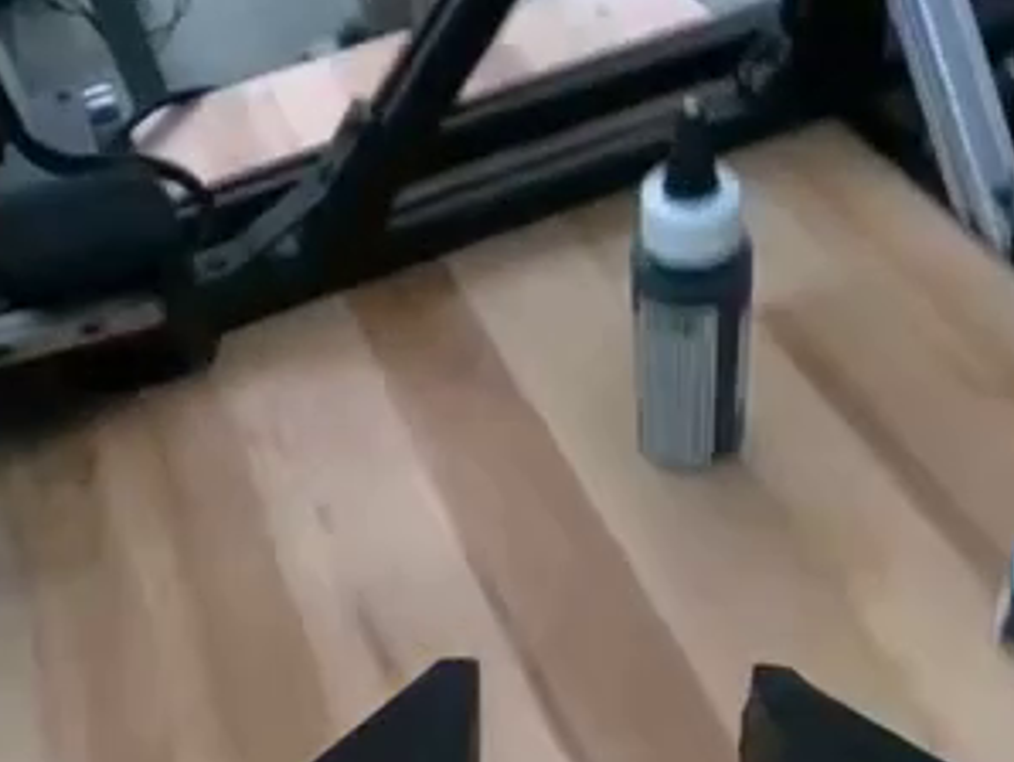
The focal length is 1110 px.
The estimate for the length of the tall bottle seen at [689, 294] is 113 millimeters.
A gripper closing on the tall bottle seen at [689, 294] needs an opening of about 34 millimeters.
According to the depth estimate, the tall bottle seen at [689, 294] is 309 millimeters from the camera.
